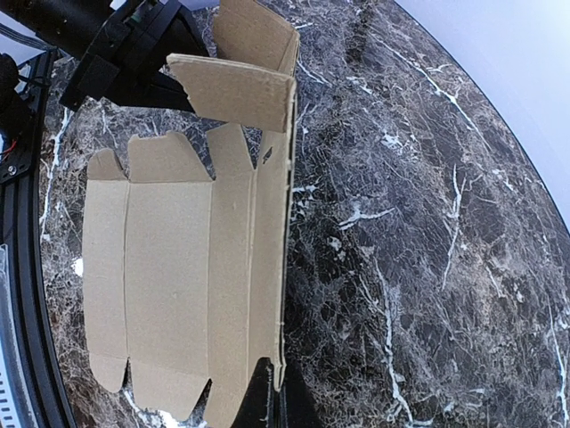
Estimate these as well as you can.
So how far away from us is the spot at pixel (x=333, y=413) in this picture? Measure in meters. 0.245 meters
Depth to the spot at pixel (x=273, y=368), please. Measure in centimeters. 8.3 centimeters
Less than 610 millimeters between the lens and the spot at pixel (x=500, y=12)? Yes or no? yes
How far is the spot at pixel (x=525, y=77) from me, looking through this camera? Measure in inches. 13.5 inches
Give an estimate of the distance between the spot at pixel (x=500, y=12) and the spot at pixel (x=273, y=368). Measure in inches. 23.0 inches
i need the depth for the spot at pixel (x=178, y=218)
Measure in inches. 11.1 inches
